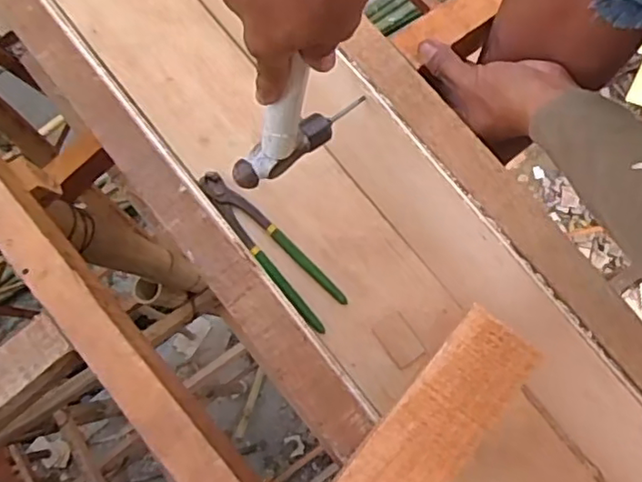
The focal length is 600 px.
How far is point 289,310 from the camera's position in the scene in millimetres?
477

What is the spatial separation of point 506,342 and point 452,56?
241 millimetres

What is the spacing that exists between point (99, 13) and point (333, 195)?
405 millimetres

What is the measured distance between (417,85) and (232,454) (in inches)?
13.12

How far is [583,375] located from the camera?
499 mm

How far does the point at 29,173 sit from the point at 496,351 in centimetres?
44.7

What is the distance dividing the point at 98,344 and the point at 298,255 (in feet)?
0.977

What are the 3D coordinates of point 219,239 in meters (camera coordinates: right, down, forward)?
(-0.083, -0.001, 0.488)

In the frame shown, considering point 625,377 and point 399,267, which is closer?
point 625,377

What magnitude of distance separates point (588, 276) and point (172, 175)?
34.6 centimetres

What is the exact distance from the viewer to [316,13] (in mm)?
287

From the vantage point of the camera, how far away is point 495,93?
1.537ft

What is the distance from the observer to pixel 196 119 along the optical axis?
759 mm

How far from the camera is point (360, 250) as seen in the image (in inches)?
28.14

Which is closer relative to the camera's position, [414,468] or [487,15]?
[414,468]

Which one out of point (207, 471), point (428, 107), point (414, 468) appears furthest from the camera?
point (428, 107)

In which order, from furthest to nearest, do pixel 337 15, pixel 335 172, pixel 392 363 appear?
pixel 335 172 → pixel 392 363 → pixel 337 15

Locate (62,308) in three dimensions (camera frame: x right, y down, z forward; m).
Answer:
(-0.202, 0.053, 0.468)

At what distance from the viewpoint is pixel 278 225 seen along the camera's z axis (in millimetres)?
717

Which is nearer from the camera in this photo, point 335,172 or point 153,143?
point 153,143

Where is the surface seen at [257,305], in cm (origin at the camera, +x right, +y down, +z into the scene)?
(-5.0, 5.1, 47.4)

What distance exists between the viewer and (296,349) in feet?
1.519

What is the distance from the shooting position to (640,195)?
0.356 meters
